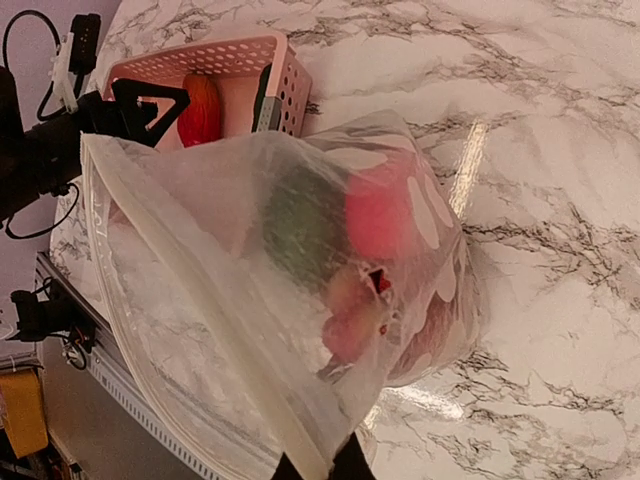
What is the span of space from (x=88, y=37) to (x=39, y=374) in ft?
2.870

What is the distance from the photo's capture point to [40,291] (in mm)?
613

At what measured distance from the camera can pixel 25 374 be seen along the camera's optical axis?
0.633m

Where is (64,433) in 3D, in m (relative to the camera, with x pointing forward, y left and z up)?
(0.624, 0.632, -0.501)

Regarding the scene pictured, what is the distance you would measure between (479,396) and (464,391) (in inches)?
0.61

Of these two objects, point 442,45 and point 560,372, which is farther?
point 442,45

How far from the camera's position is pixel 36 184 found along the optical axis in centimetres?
20.6

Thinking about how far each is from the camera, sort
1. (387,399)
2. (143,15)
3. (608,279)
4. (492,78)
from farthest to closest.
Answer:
(143,15), (387,399), (492,78), (608,279)

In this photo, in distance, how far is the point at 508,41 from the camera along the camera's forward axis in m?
0.255

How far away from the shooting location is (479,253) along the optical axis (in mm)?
274

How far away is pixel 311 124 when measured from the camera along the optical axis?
1.118 feet

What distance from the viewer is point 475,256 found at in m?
0.275

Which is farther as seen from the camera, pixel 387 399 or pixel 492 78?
pixel 387 399

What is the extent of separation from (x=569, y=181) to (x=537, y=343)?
0.471ft

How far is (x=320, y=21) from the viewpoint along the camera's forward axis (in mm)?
338

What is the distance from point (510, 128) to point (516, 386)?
231 mm

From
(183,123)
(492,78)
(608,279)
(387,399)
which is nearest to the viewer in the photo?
(608,279)

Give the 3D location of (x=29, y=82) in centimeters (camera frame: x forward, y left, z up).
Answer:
(48.5, 57.2, 31.3)

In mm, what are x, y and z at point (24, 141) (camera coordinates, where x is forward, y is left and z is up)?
(188, 214, 71)

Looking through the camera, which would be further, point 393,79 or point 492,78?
point 393,79

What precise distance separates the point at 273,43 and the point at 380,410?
1.192 ft

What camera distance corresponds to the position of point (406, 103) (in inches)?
11.83

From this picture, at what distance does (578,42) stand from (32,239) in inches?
39.79
